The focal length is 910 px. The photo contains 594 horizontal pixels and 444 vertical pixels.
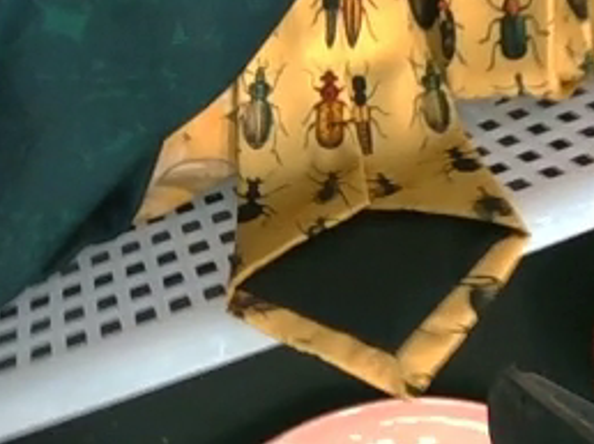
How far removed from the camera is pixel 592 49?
28.3cm

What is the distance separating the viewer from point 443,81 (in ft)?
0.995

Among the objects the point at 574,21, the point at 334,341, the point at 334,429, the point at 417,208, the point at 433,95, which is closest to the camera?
the point at 334,341

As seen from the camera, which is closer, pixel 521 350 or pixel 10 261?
pixel 10 261

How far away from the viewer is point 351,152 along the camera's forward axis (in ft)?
0.948

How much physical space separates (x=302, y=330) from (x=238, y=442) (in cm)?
14.8

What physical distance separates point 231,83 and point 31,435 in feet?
0.540

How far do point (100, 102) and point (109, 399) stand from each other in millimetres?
83

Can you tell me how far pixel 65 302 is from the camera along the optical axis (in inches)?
10.69

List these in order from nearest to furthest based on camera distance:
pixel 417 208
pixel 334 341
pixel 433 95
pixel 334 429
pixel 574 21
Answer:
pixel 334 341 < pixel 417 208 < pixel 574 21 < pixel 433 95 < pixel 334 429

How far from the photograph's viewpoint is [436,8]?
0.299 meters

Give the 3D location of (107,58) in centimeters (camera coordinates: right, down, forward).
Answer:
(-5.3, -4.5, 25.0)

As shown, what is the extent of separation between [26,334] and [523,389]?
17.1cm

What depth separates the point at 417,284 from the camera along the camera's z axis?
0.231m

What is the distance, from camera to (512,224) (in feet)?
0.776

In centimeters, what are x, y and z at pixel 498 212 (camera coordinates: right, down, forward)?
(5.3, -0.2, 24.3)

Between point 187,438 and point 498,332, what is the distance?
133mm

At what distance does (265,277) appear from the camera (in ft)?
0.809

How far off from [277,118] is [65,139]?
2.73 inches

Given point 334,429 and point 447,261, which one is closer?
point 447,261

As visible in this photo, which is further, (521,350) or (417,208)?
(521,350)

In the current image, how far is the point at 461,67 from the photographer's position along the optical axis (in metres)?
0.294

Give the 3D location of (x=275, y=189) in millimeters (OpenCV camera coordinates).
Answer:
(-7, -10, 286)
